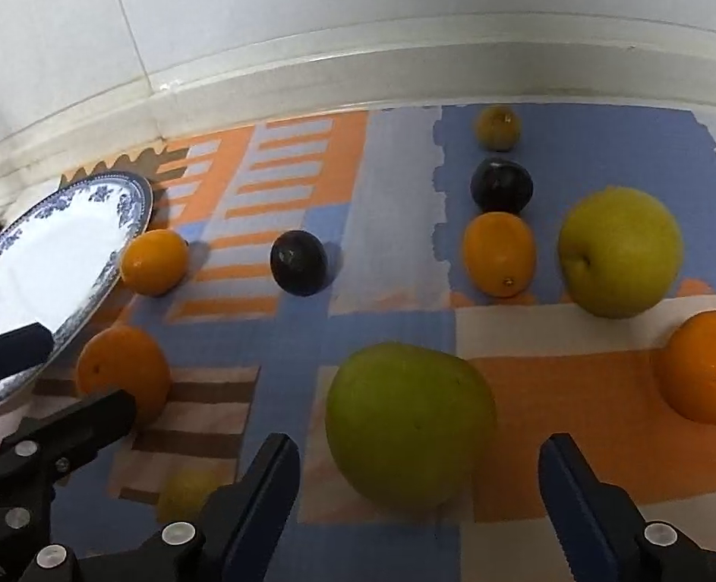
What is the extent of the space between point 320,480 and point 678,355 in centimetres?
12.6

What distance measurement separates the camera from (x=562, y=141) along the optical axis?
255 mm

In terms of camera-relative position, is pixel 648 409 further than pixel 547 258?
No

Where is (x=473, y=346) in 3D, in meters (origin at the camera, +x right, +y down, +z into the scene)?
(0.043, 0.021, 0.172)

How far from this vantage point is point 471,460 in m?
0.12

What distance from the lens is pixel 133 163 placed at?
0.35 metres

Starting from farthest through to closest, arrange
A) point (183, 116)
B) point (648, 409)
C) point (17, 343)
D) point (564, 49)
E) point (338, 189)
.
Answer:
1. point (183, 116)
2. point (564, 49)
3. point (338, 189)
4. point (17, 343)
5. point (648, 409)

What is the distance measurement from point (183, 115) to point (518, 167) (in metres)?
0.29

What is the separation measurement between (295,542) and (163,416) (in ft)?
0.26

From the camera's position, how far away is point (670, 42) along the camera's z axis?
26.0 centimetres

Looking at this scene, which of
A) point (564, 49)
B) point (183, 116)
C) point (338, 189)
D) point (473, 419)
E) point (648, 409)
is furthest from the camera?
point (183, 116)

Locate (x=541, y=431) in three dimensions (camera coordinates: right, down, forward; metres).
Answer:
(0.060, 0.046, 0.142)

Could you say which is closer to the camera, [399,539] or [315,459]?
[399,539]

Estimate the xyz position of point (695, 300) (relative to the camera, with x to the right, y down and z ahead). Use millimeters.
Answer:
(142, 2, 162)

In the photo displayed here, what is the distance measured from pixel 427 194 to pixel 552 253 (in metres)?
0.08

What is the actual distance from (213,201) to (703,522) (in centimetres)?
29.5

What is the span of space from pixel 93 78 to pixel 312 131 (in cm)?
23.1

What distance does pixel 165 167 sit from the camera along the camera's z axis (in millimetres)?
331

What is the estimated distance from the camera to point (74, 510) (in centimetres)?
15.3

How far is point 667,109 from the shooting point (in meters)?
0.27

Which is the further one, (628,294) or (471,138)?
(471,138)

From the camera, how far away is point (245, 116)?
35.6 cm

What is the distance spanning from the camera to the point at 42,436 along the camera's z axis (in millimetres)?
113
